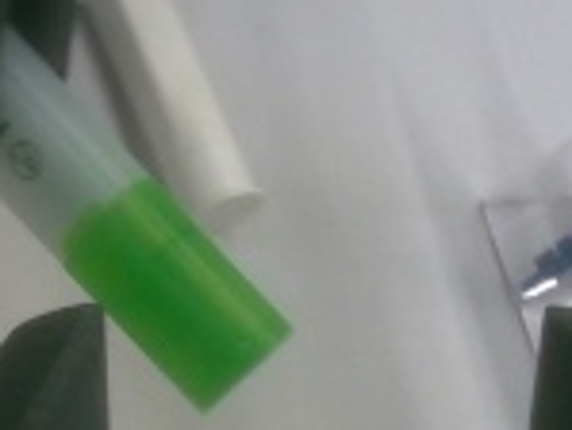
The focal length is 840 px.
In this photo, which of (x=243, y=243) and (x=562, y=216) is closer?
(x=243, y=243)

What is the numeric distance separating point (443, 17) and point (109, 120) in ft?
0.561

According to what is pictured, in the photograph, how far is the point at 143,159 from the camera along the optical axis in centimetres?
26.2

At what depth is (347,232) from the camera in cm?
29.1

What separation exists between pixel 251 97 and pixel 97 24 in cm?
5.7

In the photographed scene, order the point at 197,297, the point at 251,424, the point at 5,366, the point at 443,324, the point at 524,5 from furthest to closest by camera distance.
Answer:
the point at 524,5
the point at 443,324
the point at 251,424
the point at 197,297
the point at 5,366

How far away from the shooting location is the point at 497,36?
1.256 feet

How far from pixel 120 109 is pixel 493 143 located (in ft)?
0.526

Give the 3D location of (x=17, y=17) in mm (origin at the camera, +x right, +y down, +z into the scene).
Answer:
(-52, -37, 162)

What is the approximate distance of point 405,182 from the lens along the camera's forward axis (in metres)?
0.315

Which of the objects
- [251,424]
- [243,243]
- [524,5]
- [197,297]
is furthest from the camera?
[524,5]

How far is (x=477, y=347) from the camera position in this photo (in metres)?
0.298

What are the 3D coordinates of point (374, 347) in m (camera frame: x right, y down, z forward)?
(0.029, 0.044, 0.276)

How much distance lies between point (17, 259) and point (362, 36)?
0.172 metres

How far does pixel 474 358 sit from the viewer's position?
0.295m

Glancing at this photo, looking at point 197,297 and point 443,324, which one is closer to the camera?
point 197,297

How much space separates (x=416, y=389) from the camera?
27.6 centimetres

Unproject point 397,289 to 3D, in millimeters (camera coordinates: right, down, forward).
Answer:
(38, 27, 292)

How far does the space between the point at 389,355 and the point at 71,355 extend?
0.206m

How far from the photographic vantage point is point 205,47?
0.969 ft

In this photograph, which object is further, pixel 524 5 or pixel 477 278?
pixel 524 5

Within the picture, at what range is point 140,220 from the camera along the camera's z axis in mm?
148
